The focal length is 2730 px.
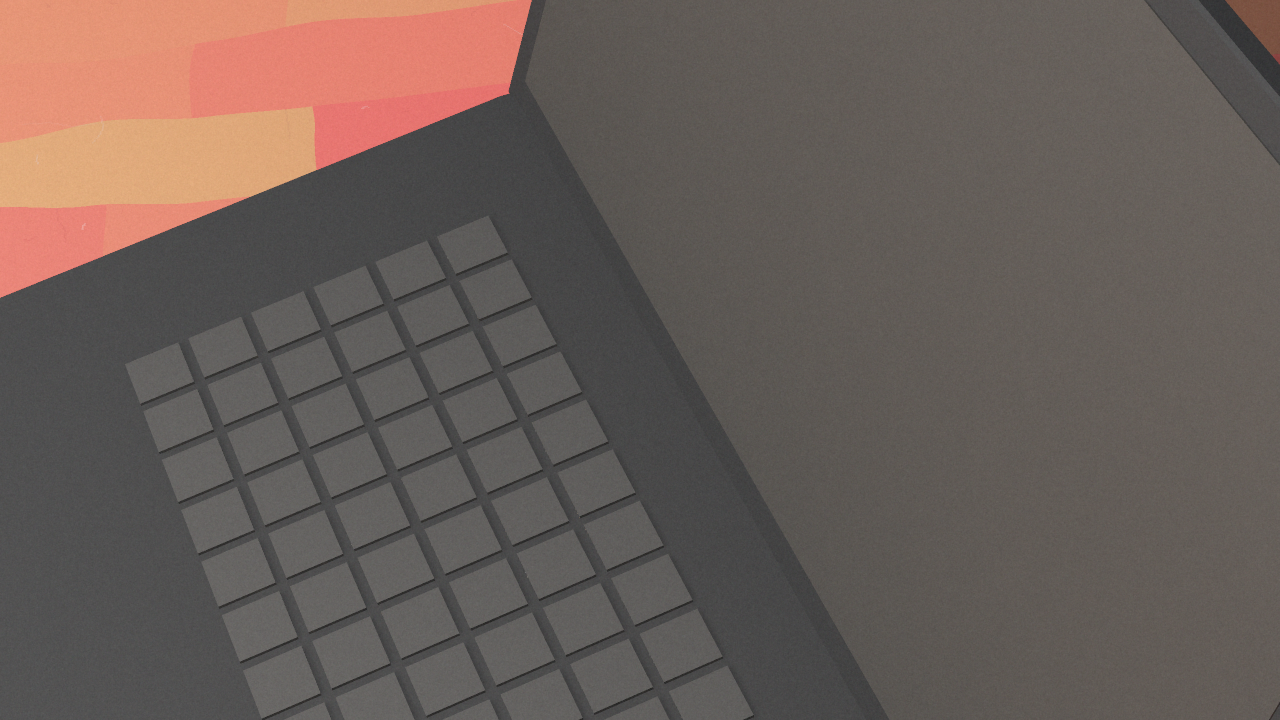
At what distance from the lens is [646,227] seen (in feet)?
2.437

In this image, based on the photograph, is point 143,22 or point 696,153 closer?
point 696,153

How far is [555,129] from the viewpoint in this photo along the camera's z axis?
0.789 m

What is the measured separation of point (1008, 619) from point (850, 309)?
8.9 cm

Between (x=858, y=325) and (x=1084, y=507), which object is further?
(x=858, y=325)

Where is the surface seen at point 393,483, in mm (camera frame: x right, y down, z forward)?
(-66, 33, 730)

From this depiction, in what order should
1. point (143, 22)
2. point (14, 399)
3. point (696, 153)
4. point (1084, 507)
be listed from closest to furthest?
point (1084, 507)
point (696, 153)
point (14, 399)
point (143, 22)

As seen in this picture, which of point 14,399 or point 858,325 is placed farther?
point 14,399

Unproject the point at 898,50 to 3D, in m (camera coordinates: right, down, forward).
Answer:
(0.058, -0.070, 0.618)

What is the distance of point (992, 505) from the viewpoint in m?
0.603

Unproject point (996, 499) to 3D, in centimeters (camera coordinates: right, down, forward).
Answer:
(7.8, 3.1, 60.1)

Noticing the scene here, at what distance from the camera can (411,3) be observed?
2.833 feet

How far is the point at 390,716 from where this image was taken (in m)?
0.683

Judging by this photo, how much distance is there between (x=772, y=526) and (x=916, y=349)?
0.296 feet

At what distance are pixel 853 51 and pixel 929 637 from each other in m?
0.137

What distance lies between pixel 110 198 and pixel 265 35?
7.7 centimetres

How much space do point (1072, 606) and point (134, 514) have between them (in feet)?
0.909

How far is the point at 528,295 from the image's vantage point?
76.3 cm

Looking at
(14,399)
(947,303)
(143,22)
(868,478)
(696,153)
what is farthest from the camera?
(143,22)

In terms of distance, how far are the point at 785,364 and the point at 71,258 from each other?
0.248m

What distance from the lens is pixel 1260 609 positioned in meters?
0.522

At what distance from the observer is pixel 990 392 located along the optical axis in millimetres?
599

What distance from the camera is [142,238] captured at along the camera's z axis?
2.680ft
